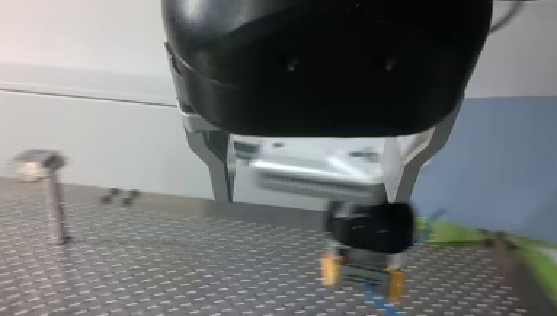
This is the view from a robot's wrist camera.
Input: Depth reading at the point at [37, 273]?
Output: 17.9 inches
Input: how far apart the point at [258, 95] and the point at [499, 248]
Output: 23.5 inches
Input: What's the depth to the point at [499, 248]?
Output: 23.0 inches
Input: the point at [258, 95] or the point at [543, 297] nearer to camera
Output: the point at [258, 95]
